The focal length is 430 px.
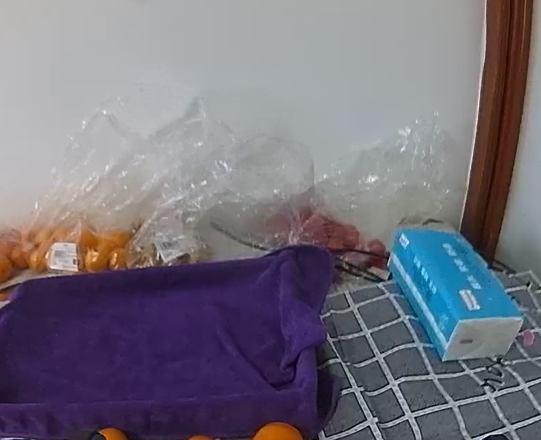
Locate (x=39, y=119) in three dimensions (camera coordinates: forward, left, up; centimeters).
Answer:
(55.0, 33.3, 16.3)

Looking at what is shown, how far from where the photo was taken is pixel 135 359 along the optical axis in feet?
1.268

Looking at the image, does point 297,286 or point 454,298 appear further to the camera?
point 297,286

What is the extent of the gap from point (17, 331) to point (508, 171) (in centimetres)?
70.6

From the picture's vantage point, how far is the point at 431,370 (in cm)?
35.4

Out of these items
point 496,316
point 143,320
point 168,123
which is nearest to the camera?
point 496,316

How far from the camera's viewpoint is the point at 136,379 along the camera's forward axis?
1.193 ft

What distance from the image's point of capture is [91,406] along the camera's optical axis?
295 mm

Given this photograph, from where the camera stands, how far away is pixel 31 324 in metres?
0.418

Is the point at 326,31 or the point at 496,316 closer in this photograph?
the point at 496,316

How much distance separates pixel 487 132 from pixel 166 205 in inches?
19.01

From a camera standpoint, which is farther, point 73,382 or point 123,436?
point 73,382

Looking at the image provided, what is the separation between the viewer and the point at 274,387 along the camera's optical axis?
13.92 inches

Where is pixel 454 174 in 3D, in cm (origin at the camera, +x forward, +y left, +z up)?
(65.8, -29.8, 8.5)

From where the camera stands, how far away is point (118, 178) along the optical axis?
0.548m

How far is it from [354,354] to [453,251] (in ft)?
0.516

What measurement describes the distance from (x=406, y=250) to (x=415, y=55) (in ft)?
1.031

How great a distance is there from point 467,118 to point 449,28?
0.486 feet

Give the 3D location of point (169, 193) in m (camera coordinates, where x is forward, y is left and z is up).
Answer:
(0.528, 0.126, 0.035)

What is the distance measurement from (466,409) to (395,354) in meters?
0.087

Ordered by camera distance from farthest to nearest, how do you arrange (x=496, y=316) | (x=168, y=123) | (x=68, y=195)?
(x=168, y=123) > (x=68, y=195) > (x=496, y=316)

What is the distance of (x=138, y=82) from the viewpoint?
0.553 m

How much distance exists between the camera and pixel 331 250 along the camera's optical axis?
51.4 centimetres
